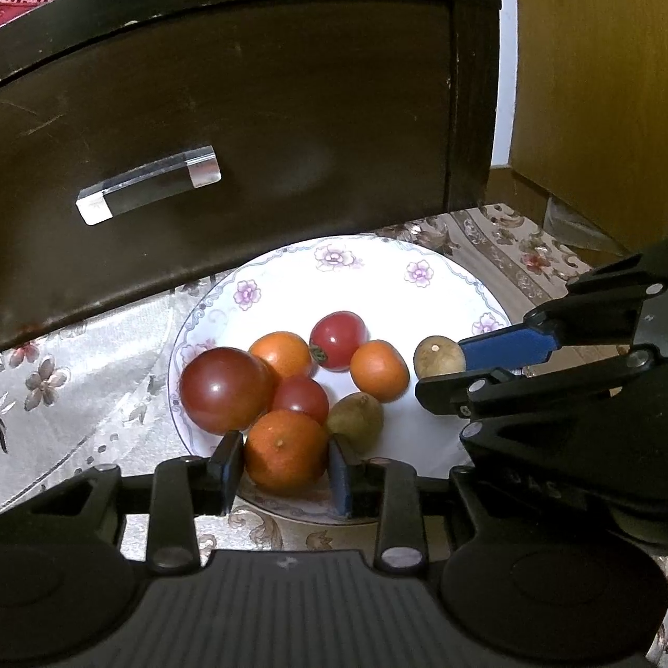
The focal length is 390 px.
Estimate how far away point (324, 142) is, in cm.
23.5
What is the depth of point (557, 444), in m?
0.071
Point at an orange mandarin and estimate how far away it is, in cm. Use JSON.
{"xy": [286, 448], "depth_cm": 14.4}
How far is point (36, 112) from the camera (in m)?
0.162
